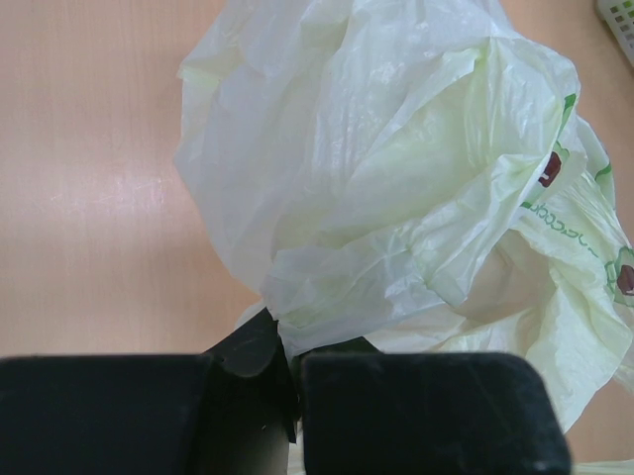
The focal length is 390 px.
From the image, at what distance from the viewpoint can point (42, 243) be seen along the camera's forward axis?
0.254 meters

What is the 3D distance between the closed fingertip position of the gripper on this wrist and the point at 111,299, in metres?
0.184

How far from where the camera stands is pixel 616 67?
0.398 metres

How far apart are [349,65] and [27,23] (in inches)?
9.77

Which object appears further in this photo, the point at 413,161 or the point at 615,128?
the point at 615,128

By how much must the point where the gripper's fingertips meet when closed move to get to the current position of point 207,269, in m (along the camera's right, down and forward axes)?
(-0.077, 0.003, 0.136)

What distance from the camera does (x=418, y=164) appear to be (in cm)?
11.9

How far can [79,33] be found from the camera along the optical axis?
0.838 feet

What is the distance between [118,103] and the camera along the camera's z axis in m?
0.264

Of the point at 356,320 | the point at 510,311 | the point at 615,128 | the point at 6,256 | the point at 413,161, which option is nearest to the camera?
the point at 356,320

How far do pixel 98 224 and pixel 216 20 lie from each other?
16.6 cm

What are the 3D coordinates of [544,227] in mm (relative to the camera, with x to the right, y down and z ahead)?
(157, -11, 269)

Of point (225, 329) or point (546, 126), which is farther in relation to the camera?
point (225, 329)

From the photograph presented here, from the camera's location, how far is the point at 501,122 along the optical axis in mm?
119

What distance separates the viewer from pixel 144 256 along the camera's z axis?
0.895ft

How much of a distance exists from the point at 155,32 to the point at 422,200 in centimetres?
25.0

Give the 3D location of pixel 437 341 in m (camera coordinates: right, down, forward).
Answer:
(0.092, 0.077, 0.302)

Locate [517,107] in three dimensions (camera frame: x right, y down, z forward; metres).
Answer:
(0.062, -0.042, 0.120)

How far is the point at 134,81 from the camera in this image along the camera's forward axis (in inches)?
10.47

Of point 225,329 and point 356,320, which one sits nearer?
point 356,320

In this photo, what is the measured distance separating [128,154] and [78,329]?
124 mm

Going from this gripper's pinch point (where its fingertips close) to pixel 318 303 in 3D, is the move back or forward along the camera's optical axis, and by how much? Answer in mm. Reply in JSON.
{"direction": "back", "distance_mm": 52}

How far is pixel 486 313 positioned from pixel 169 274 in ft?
0.848

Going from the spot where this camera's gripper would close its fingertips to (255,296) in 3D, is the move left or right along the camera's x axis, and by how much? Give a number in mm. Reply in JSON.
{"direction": "left", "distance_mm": 44}

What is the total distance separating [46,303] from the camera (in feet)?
0.841

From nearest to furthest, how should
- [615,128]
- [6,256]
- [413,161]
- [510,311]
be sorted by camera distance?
1. [413,161]
2. [6,256]
3. [510,311]
4. [615,128]

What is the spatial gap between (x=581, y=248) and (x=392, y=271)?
23.1 centimetres
